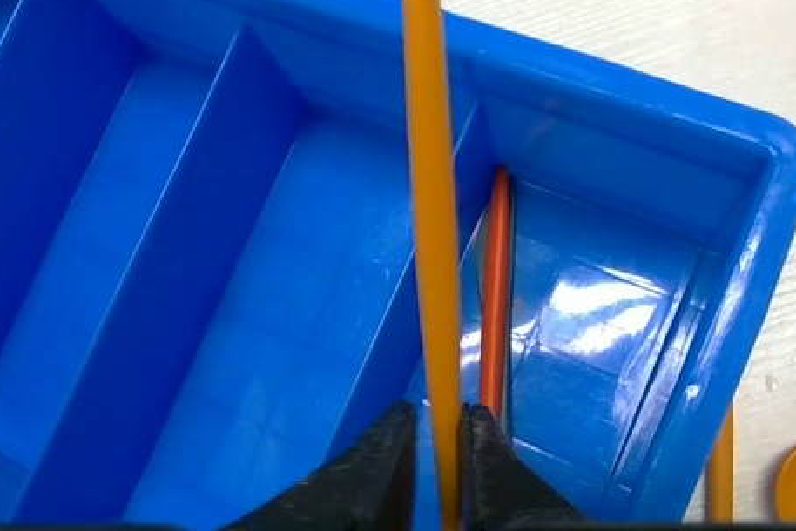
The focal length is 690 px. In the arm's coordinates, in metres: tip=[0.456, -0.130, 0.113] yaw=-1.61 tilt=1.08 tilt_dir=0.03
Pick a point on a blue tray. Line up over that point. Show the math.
Blue tray: at (168, 300)
Where the gripper would land: (484, 440)
Error right in the picture ≈ -0.106 m
Error up in the picture ≈ 0.047 m
Picture right, in the arm's axes = (cos(yaw), sin(yaw)) = (cos(-1.61), sin(-1.61)) = (-0.039, -0.999)
Picture up, in the arm's axes = (-sin(yaw), cos(yaw)) = (0.999, -0.039)
Move = error right * picture right + error up * picture up = -0.106 * (-0.039, -0.999) + 0.047 * (0.999, -0.039) = (0.051, 0.104) m
Target = tip + move = (0.456, -0.130) + (0.051, 0.104) = (0.507, -0.026) m
Distance to move = sqrt(0.051^2 + 0.104^2) = 0.116 m
Lined up to begin with (within 0.02 m)? 0.116 >= 0.02, so no
